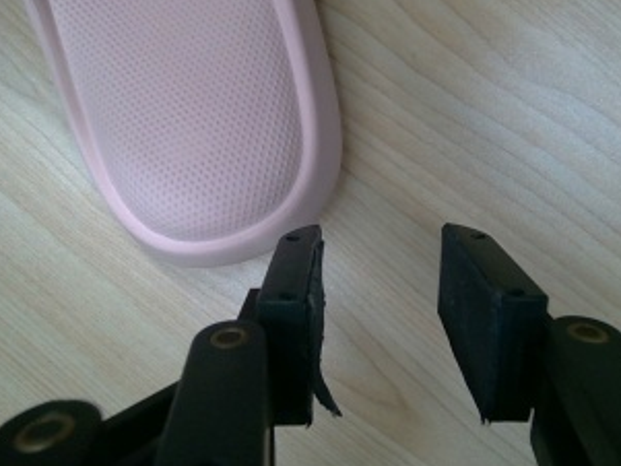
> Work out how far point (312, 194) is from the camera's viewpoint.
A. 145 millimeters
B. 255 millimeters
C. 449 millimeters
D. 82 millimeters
A.
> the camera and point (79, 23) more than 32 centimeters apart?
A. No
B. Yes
A.
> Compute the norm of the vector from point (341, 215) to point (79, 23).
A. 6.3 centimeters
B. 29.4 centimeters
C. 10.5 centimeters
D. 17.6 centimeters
C.
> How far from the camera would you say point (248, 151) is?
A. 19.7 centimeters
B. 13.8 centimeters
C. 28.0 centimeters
B.
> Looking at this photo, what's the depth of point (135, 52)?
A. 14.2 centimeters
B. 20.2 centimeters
A.
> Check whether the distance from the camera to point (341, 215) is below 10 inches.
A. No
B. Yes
B.
